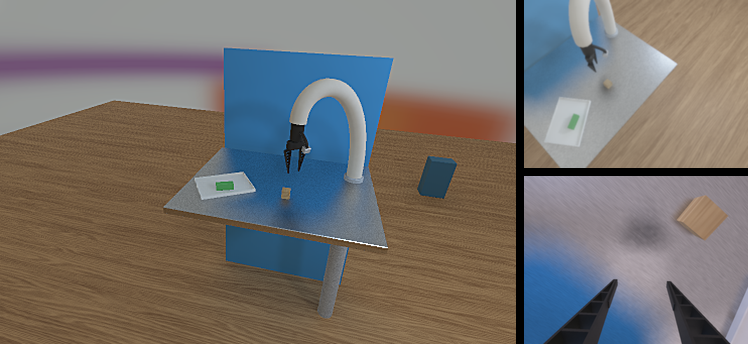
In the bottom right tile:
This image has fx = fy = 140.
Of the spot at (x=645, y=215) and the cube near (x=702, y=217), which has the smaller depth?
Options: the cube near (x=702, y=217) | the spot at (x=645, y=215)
the cube near (x=702, y=217)

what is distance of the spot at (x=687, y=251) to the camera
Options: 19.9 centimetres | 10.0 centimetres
19.9 centimetres

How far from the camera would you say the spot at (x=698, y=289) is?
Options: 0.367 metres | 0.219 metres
0.219 metres

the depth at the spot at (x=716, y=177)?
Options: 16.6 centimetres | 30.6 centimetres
16.6 centimetres

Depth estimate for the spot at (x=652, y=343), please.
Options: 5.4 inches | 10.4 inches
10.4 inches

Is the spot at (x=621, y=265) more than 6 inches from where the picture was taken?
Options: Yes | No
Yes

